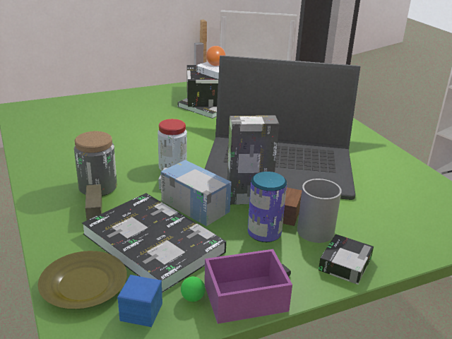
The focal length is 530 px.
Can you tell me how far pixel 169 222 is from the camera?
1009 mm

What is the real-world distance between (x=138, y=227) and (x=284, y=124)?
1.693ft

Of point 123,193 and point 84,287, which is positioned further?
point 123,193

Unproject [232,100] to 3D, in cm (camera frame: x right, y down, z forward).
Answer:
(1.7, -17.3, 133.5)

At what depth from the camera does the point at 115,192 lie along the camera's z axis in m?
1.145

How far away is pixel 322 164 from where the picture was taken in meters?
1.259

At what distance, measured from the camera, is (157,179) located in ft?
3.939

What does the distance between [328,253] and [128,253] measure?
35.0 centimetres

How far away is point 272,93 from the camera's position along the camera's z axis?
131.7 centimetres

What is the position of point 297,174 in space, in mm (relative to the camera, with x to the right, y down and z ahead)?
(164, 11, 1219)

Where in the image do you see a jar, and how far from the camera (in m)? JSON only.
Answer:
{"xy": [95, 161], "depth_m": 1.079}

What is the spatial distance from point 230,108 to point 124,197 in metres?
0.377

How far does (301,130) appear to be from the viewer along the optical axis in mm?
1338

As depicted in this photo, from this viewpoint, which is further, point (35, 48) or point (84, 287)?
point (35, 48)

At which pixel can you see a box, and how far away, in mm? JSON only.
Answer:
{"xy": [346, 258], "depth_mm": 929}

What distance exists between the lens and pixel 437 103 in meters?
4.133

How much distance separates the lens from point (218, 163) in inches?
49.19

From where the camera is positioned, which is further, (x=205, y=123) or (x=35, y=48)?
(x=35, y=48)

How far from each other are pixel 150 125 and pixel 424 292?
4.794ft
